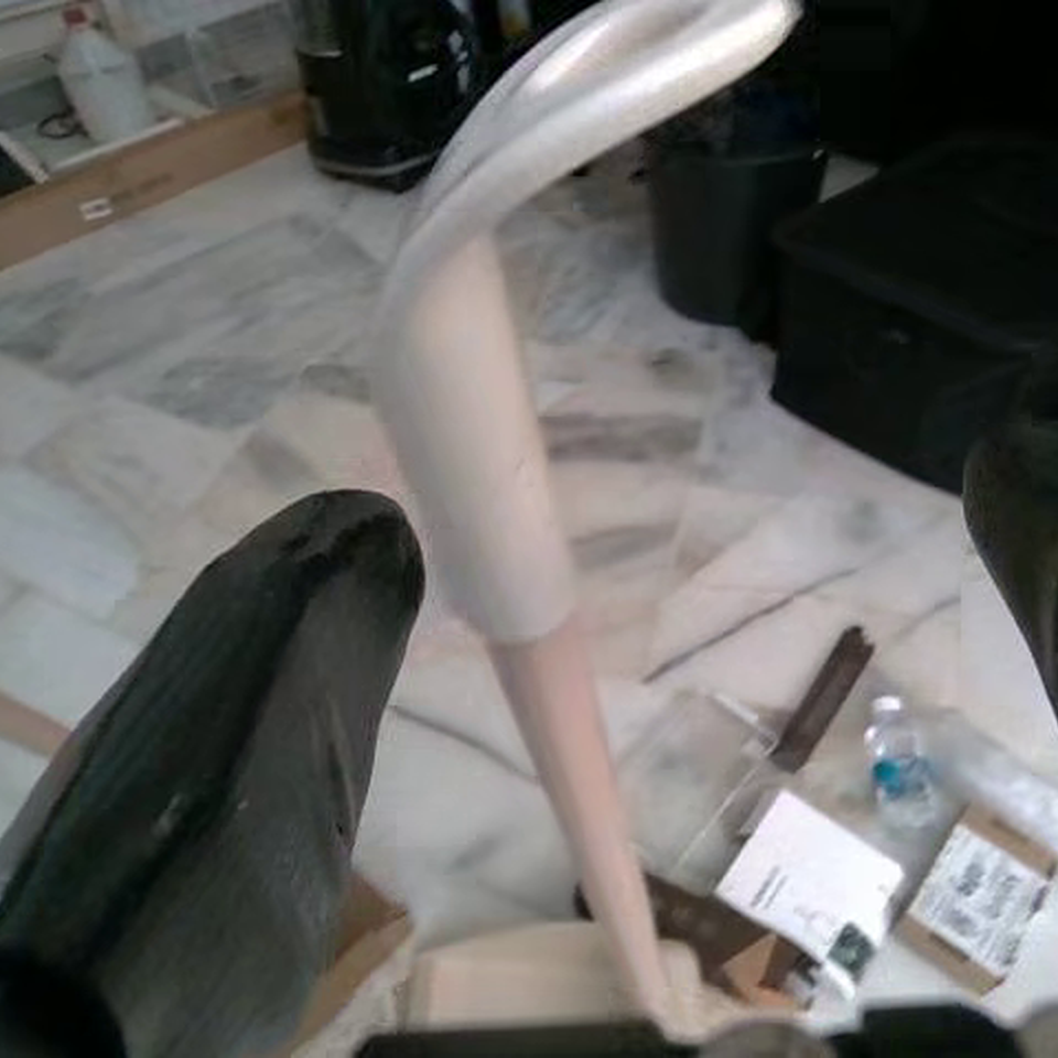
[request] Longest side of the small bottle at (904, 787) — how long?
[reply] 121 mm end to end.
